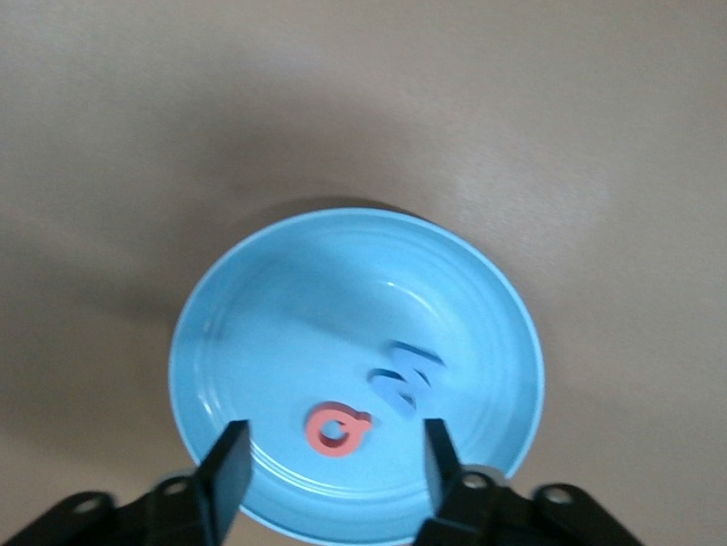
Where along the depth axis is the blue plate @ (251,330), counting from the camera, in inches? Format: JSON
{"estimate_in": 9.5}
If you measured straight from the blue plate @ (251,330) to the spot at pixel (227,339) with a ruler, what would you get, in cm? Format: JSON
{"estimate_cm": 1.4}
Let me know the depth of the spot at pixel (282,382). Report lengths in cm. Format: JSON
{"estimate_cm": 25.0}
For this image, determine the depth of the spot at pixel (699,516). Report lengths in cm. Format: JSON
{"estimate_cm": 27.0}
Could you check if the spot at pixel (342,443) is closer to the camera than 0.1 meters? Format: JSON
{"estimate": false}
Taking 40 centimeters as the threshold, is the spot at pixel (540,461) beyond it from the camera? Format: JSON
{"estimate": false}
